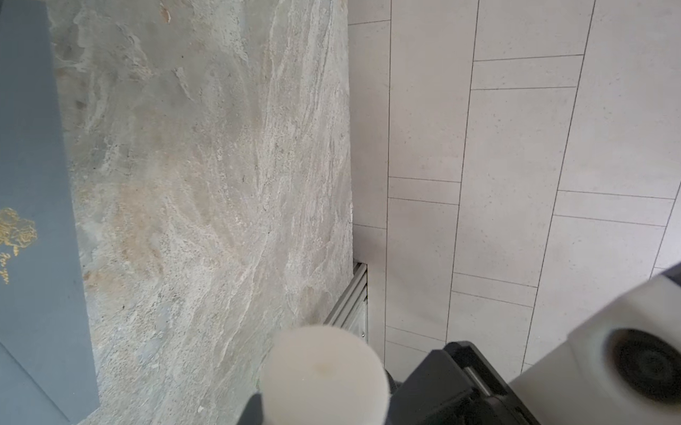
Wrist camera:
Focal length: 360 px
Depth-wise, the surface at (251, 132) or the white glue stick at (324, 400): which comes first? The white glue stick at (324, 400)
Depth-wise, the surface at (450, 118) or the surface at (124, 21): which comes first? The surface at (124, 21)
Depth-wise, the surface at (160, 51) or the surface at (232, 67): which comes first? The surface at (160, 51)
